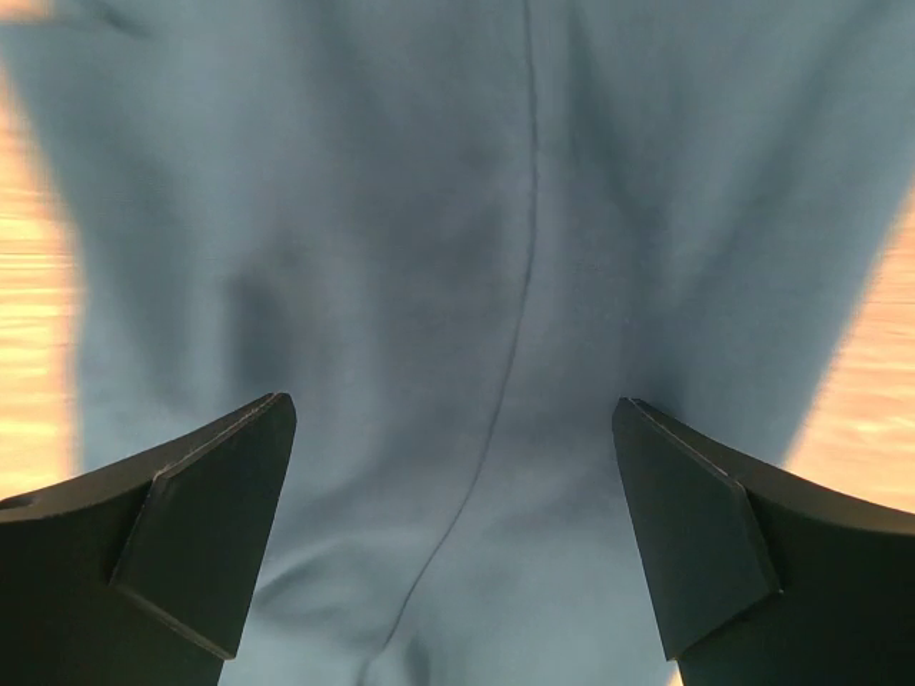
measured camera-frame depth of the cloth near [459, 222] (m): 0.158
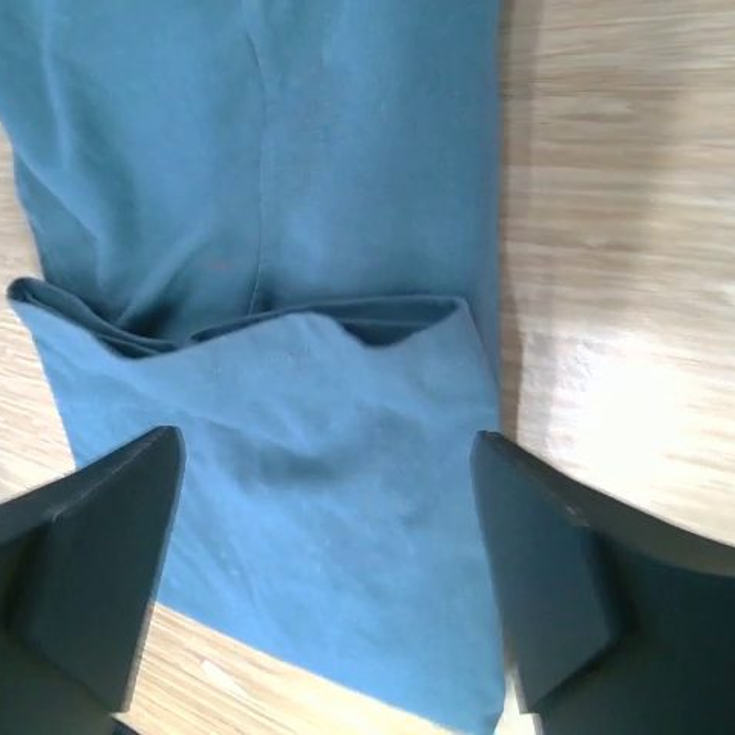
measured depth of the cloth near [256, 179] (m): 0.213
